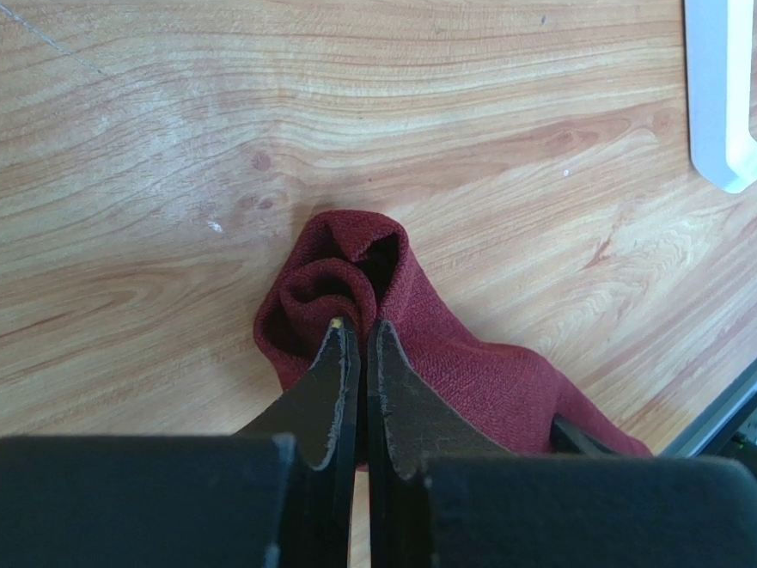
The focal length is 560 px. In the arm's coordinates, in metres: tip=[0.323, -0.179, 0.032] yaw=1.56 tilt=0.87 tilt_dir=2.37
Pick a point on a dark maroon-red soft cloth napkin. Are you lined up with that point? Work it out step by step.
Dark maroon-red soft cloth napkin: pixel (353, 277)
Where the gripper would land if lowered straight down: (311, 307)
Offset right in the image ≈ 0.001 m
Offset up in the image ≈ 0.015 m
Image right, in the arm's axes = (cos(yaw), sin(yaw)) = (cos(1.56), sin(1.56)) = (0.011, 1.000)
Image up, in the arm's axes = (-sin(yaw), cos(yaw)) = (-1.000, 0.011)
Move = offset right · image right + offset up · image up = 0.001 · (0.011, 1.000) + 0.015 · (-1.000, 0.011) = (-0.015, 0.001) m
Goal = tip + move = (0.323, -0.179) + (-0.015, 0.001) = (0.308, -0.178) m
Distance to move = √((-0.015)² + 0.001²) = 0.015 m
Lined up (within 0.02 m)? 0.015 < 0.02, so yes
